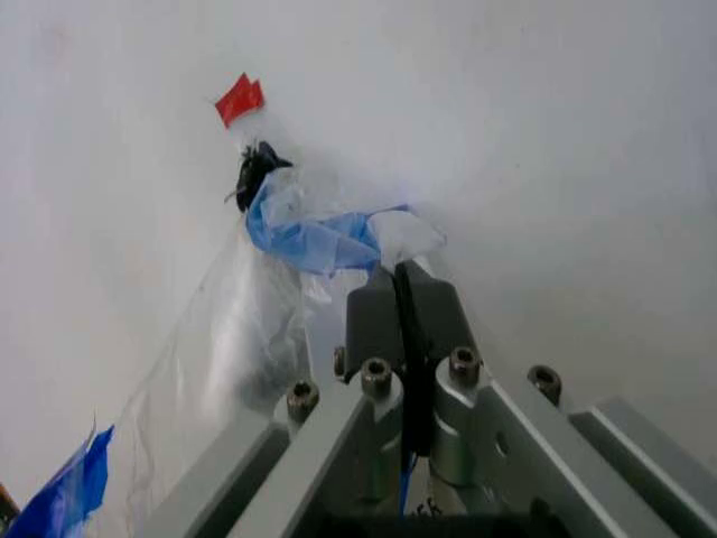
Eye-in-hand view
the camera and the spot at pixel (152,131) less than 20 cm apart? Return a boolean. False
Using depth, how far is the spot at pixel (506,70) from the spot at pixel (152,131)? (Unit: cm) Looks like 41.3 cm.
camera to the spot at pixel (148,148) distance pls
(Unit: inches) Estimated at 18.0 in.
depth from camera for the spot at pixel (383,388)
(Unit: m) It's 0.085 m away.
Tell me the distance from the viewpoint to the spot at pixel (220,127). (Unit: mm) Around 430 mm.
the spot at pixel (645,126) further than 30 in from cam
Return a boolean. False
